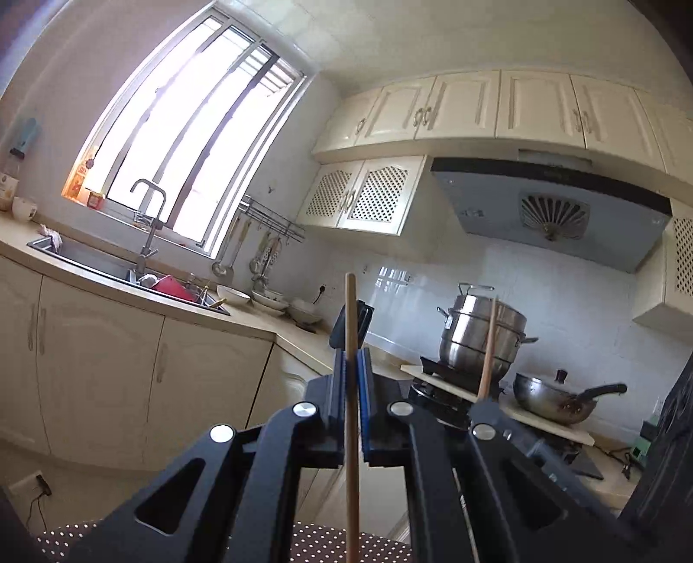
Estimate the depth separation of the surface at (419, 174) relative to the surface at (490, 204). Measure in mm. Format: JSON
=> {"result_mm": 202}
Is the surface at (341, 147) farther from the camera than the surface at (555, 247), or is it the other way around? Format: JSON
=> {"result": "surface at (341, 147)"}
Which is at less depth: the surface at (158, 302) or the surface at (483, 234)? Format: JSON
=> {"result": "surface at (158, 302)"}
How far into the scene is the surface at (415, 344), counting from the camera? Measure in mm. Format: JSON
=> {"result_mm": 1275}
How far off is the surface at (158, 302) from the surface at (419, 174)? Measure in mm. Format: JSON
=> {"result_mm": 1144}
Based on this photo, what's the distance between the surface at (415, 344) and the surface at (341, 147)? Measure in mm. Format: JSON
=> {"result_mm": 1130}
Distance of the surface at (555, 247) relative to the surface at (490, 204)? Measure in mm. Format: JSON
=> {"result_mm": 392}
